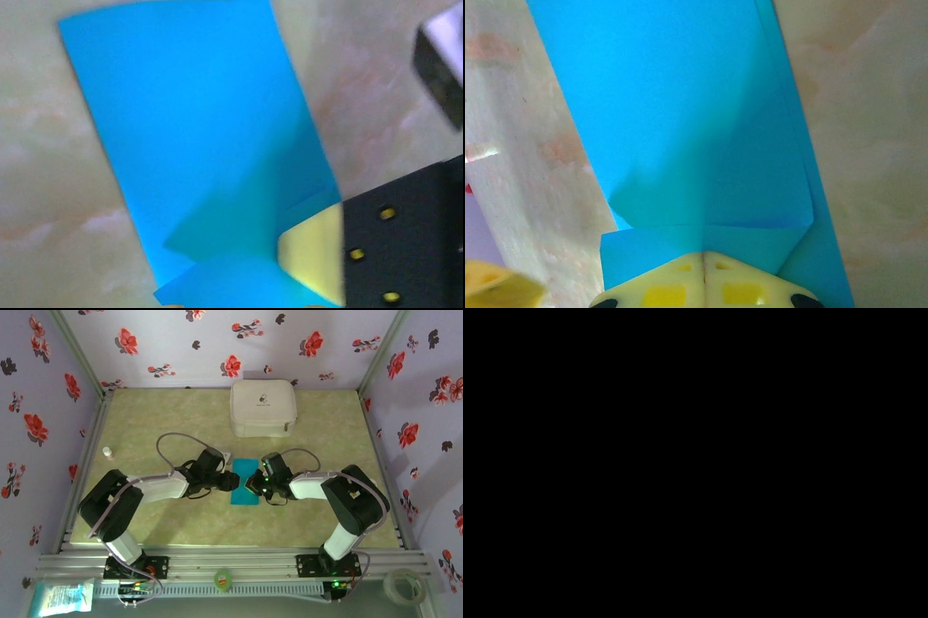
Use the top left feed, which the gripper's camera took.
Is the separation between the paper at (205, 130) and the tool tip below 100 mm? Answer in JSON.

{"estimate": true}

